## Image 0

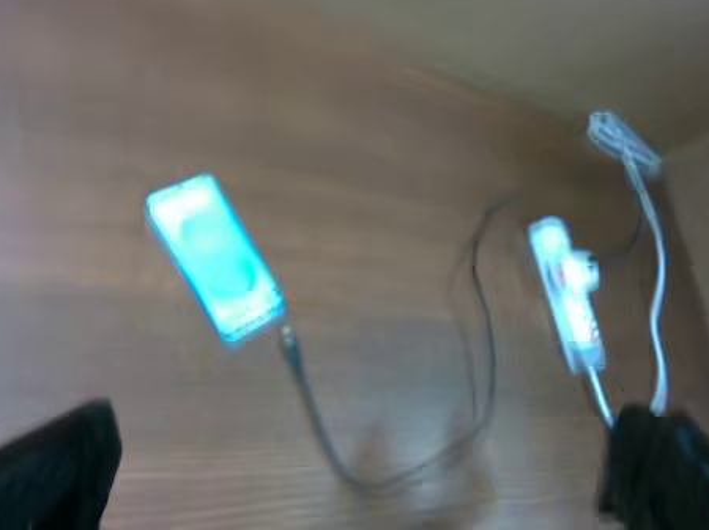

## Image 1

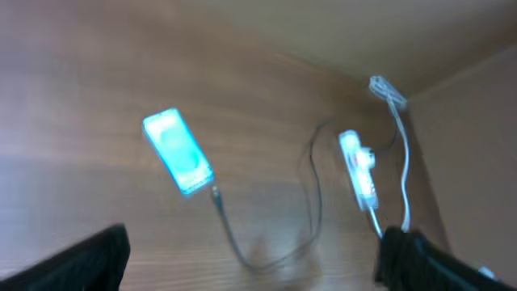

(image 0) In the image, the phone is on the left.
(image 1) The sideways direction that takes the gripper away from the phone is right.
